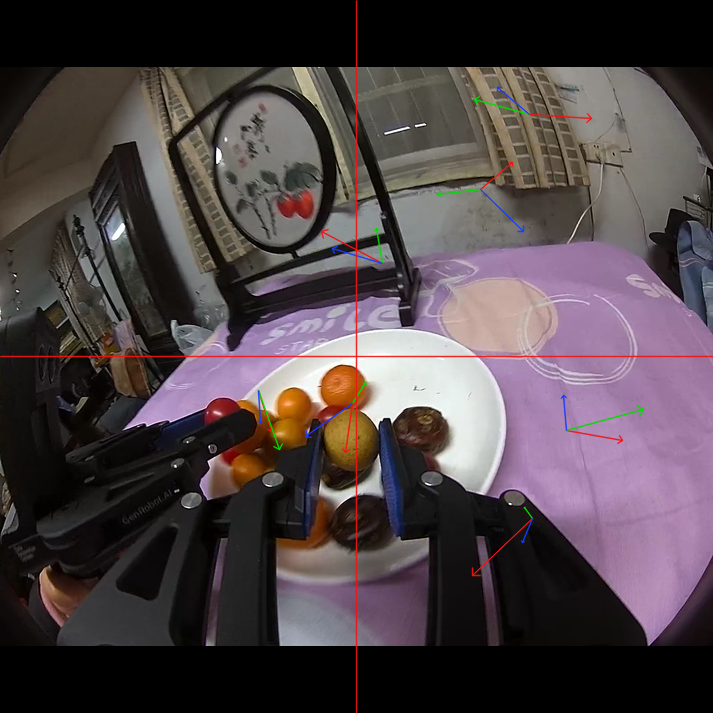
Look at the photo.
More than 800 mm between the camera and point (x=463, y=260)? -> no
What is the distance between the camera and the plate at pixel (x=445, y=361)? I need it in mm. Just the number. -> 246
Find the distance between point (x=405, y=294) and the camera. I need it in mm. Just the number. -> 360
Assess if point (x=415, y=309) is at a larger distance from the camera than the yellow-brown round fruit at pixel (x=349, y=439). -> yes
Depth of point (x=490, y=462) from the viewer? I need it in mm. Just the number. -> 141
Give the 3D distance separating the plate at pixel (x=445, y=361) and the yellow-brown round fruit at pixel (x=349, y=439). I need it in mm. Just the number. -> 169
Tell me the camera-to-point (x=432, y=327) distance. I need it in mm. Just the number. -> 330
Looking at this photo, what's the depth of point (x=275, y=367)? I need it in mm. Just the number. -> 368
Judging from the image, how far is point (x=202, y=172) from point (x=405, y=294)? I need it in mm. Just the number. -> 1102
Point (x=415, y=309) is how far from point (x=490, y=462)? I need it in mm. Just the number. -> 271
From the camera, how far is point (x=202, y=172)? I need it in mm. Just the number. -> 835
